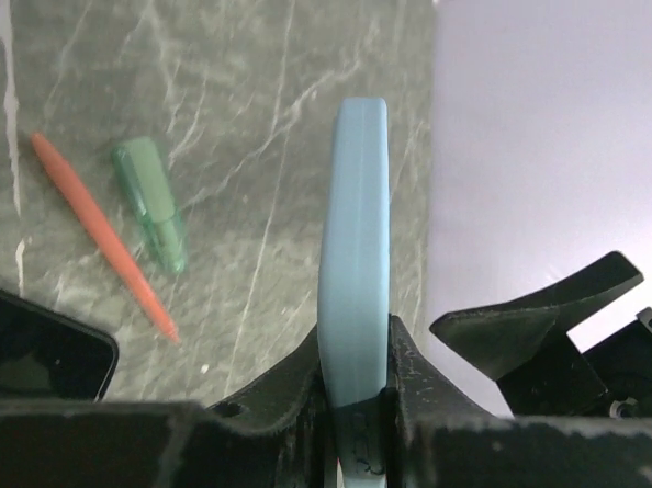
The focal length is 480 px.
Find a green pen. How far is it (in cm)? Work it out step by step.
Pixel: (136, 156)
Edge pixels: (131, 139), (172, 272)
Size in pixels = √((172 - 131)² + (272 - 139)²) = 139 px
Actual size ≈ 8.3 cm
Depth = focal length · actual size / size in pixels = 480 · 8.3 / 139 = 28.7 cm
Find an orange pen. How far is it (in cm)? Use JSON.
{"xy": [63, 174], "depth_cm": 23.4}
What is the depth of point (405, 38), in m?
0.644
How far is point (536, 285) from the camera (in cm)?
76.0
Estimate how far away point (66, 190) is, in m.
0.236
